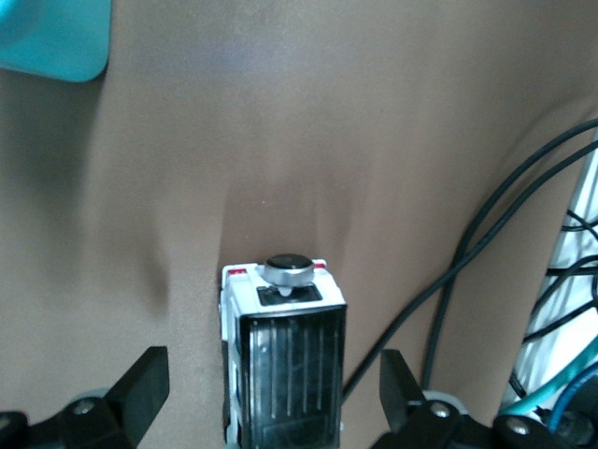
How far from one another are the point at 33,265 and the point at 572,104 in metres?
0.28

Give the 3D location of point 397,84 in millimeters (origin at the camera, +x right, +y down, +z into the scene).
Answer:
(46, -68, 174)

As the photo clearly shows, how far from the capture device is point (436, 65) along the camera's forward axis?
0.18 metres

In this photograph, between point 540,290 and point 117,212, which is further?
point 540,290

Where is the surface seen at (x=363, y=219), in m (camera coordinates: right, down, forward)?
(0.032, -0.003, 0.185)

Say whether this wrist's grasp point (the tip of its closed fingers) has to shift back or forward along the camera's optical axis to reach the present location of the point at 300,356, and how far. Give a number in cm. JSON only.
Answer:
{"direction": "back", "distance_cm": 2.7}

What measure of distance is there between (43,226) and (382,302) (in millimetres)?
165

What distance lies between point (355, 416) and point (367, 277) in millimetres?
88

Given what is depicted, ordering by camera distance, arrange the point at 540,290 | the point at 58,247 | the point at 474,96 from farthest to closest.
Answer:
1. the point at 540,290
2. the point at 474,96
3. the point at 58,247

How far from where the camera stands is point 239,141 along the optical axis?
0.525ft

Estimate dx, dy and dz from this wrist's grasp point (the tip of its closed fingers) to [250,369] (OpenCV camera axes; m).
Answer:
(-0.008, -0.006, -0.030)

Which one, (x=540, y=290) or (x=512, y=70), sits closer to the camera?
(x=512, y=70)

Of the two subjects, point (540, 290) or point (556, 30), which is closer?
point (556, 30)

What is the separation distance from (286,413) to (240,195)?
0.09m

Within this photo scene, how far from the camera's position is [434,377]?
223mm

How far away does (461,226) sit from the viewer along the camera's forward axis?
20.3cm

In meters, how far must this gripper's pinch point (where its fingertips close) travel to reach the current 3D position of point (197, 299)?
0.05

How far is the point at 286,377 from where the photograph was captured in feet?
0.45

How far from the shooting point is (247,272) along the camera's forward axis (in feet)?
0.52

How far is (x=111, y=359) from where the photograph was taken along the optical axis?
0.546 feet

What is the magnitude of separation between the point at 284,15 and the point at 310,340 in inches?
5.29

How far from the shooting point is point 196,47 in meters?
0.15

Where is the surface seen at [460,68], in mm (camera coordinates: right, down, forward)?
(80, -79, 181)

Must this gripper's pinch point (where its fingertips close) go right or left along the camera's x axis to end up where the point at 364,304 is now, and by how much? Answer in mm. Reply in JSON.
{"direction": "right", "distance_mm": 45}

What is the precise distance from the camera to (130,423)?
0.12m

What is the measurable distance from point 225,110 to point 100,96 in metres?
0.05

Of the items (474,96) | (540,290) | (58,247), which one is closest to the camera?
(58,247)
